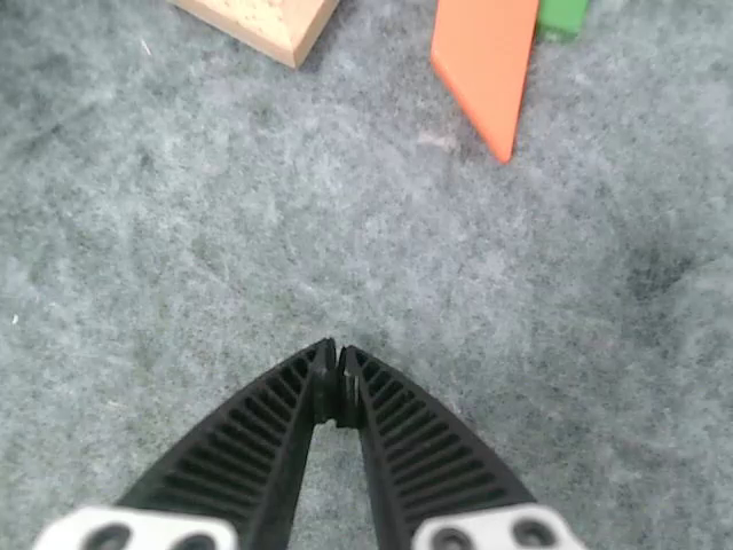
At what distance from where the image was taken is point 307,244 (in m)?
0.155

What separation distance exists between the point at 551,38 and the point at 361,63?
6.0 cm

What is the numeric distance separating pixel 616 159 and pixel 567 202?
0.068 ft

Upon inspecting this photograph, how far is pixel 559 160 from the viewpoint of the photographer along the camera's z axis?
0.160m

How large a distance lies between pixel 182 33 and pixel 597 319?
153 millimetres

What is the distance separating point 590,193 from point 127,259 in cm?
14.1

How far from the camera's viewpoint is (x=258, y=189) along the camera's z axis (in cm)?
15.6

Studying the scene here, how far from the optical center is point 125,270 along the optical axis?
0.152 meters

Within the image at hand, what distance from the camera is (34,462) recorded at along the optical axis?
147mm

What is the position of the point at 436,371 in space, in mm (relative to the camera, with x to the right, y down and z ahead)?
(18, 29, 155)

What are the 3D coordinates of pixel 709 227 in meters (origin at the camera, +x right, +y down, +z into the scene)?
(0.103, -0.015, 0.161)

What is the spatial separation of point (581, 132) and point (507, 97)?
2.7 centimetres

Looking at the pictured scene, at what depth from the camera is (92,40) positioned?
15.5cm

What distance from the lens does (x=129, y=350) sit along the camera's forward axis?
15.1 centimetres

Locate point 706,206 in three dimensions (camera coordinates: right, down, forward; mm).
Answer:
(103, -21, 162)

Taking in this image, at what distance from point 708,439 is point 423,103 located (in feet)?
0.440

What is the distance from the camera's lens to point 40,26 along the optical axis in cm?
15.4

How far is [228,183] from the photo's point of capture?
0.155m
